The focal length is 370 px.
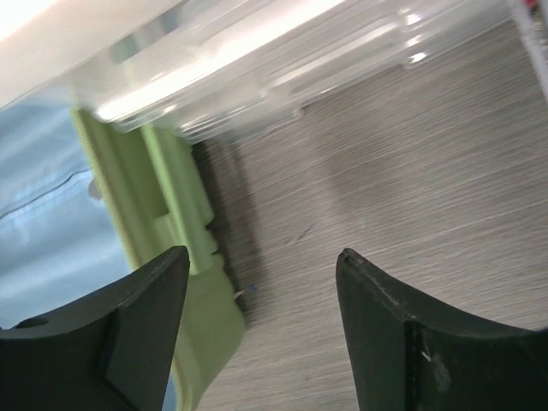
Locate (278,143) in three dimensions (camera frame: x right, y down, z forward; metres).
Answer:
(0.004, -0.051, 0.309)

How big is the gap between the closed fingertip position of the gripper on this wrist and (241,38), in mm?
95

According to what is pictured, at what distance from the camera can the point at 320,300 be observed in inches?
12.42

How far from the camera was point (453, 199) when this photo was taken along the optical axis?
27.2cm

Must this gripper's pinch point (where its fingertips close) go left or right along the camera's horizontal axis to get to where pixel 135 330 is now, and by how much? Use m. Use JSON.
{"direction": "left", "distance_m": 0.028}

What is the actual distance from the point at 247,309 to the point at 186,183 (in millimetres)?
143

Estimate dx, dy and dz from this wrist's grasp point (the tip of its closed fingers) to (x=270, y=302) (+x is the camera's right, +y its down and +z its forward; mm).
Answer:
(2, 67, 182)

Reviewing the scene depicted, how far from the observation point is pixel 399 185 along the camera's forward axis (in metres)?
0.282

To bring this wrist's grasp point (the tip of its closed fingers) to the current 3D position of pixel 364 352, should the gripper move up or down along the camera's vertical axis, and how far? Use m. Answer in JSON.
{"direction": "down", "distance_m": 0.023}

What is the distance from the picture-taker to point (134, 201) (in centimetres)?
23.4

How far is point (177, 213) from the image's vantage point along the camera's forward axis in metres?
0.243

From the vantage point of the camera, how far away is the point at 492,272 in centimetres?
27.0

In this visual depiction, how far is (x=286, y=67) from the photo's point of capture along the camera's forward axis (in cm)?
20.1

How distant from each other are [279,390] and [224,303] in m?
0.114

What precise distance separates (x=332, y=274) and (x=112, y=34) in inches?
9.56

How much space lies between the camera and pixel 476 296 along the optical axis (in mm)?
275

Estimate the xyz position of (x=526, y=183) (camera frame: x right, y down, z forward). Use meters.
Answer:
(0.174, -0.015, 0.256)

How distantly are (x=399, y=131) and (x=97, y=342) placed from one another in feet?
0.843

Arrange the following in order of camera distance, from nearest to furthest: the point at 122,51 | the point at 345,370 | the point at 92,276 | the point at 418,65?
the point at 122,51
the point at 418,65
the point at 345,370
the point at 92,276

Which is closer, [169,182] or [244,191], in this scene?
[169,182]

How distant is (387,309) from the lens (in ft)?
0.283

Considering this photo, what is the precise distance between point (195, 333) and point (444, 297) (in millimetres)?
187

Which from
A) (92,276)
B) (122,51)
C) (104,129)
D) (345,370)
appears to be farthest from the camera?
(92,276)

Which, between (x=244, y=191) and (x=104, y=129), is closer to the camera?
(x=104, y=129)

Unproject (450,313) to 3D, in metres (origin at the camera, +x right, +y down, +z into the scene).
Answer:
(0.039, 0.024, 0.082)

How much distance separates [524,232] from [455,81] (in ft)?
0.381

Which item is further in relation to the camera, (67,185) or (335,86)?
(67,185)
